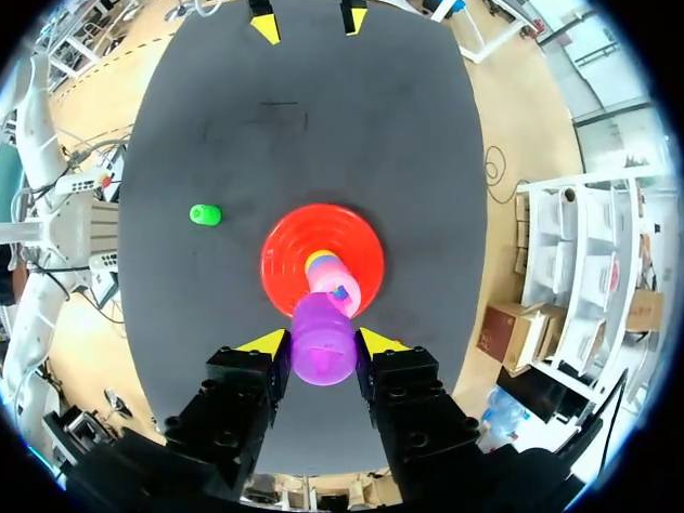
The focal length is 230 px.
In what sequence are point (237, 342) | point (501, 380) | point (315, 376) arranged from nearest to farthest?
point (315, 376) → point (237, 342) → point (501, 380)

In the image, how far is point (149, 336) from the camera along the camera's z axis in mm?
302

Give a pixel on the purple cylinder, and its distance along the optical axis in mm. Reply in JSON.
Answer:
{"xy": [323, 341], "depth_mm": 95}

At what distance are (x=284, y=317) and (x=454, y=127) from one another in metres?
0.433

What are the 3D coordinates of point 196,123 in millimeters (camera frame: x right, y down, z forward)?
(-235, -217, 273)

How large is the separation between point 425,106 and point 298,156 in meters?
0.239

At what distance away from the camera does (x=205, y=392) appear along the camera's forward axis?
0.199ft

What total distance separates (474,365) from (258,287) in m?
1.647

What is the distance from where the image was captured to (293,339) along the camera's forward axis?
10.1cm

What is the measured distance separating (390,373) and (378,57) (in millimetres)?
461

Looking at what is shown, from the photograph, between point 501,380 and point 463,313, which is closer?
point 463,313

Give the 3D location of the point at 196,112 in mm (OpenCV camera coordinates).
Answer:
(-240, -242, 269)

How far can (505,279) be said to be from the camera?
1258 millimetres

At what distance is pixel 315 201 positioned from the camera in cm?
31.5

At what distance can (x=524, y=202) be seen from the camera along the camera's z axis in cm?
121.3

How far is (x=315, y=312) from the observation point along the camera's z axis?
0.364 feet

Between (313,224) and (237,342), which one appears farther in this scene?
(237,342)

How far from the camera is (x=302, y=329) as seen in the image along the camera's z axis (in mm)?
101
